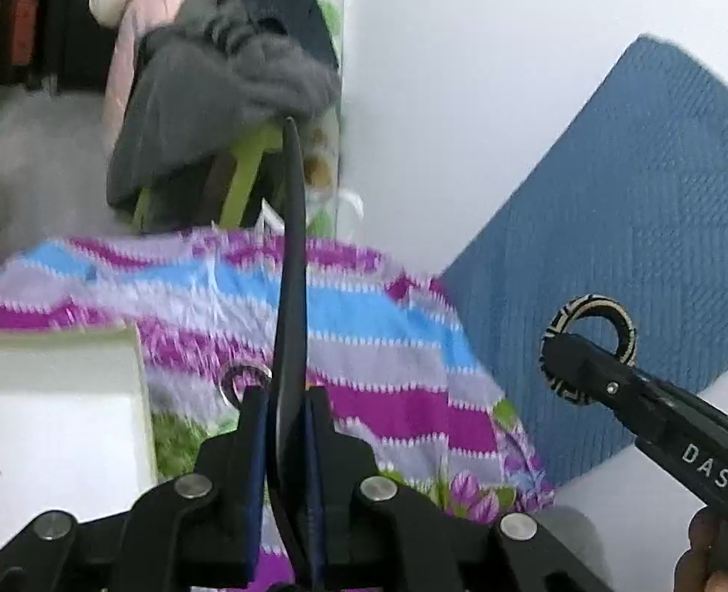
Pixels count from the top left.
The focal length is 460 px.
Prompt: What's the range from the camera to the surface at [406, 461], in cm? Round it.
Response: 47 centimeters.

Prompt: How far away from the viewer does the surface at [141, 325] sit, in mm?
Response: 378 millimeters.

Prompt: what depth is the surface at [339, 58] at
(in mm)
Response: 961 millimeters.

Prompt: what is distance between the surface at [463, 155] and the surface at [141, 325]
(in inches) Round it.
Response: 22 inches.

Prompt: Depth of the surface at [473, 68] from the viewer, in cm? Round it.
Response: 67 centimeters.

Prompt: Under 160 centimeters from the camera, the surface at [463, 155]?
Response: Yep.

